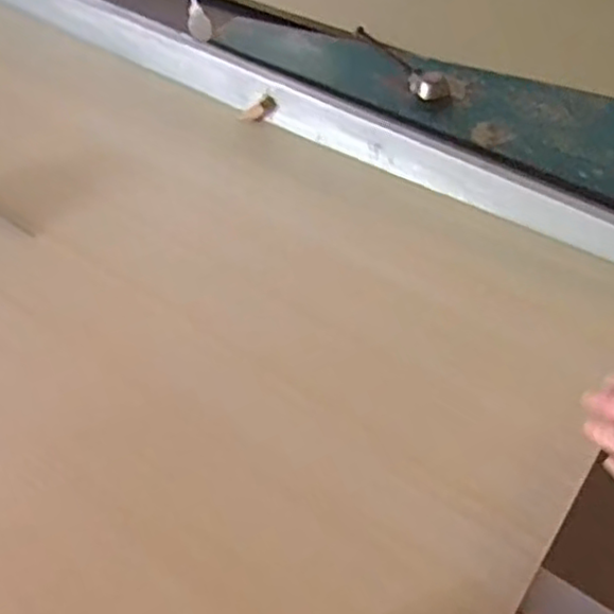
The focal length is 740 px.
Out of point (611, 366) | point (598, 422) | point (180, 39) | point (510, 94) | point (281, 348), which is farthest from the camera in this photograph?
point (180, 39)

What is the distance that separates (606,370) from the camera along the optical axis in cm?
59.6

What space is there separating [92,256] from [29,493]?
25.1 centimetres

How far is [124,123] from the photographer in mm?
870

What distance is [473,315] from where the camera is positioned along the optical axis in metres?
0.654

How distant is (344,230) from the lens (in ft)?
2.418

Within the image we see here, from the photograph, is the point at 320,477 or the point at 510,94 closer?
the point at 320,477

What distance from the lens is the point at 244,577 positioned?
1.851 ft

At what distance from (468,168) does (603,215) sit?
13.3cm

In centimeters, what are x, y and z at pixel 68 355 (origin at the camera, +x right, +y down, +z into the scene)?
(-21.9, 4.4, 69.5)

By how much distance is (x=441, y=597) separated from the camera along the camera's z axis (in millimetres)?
534

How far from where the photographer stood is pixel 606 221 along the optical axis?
2.099 ft

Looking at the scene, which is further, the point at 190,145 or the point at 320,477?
the point at 190,145

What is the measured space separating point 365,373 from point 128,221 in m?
0.311

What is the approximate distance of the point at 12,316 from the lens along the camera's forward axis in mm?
720

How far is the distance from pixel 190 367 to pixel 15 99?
464 mm

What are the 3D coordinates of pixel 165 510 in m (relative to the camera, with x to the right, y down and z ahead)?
(-0.112, 0.163, 0.604)

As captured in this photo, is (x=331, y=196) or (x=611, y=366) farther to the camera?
(x=331, y=196)

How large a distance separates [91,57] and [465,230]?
56.0cm

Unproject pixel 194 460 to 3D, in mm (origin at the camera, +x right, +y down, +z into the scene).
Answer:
(-94, 129, 633)

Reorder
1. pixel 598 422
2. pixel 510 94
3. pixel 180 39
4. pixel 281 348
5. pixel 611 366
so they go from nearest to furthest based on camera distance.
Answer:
pixel 598 422 → pixel 611 366 → pixel 281 348 → pixel 510 94 → pixel 180 39

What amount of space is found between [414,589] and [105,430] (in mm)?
293

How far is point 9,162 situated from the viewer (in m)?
0.848
